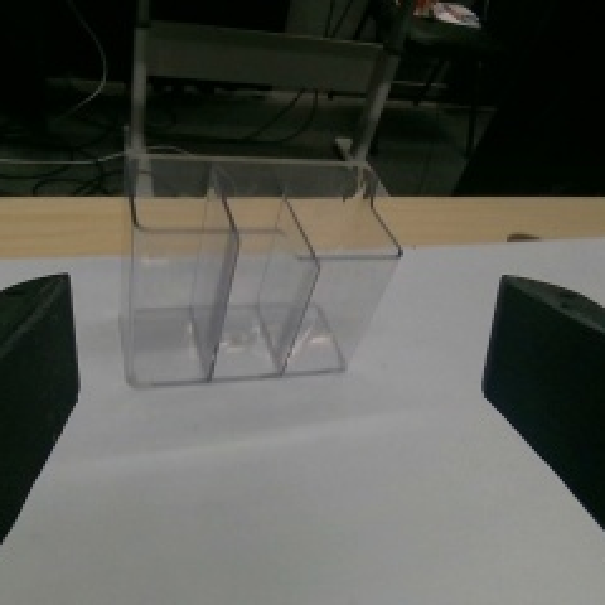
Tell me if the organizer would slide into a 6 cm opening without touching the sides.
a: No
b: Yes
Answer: a
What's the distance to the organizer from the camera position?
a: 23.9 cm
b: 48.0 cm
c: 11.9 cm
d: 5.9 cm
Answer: a
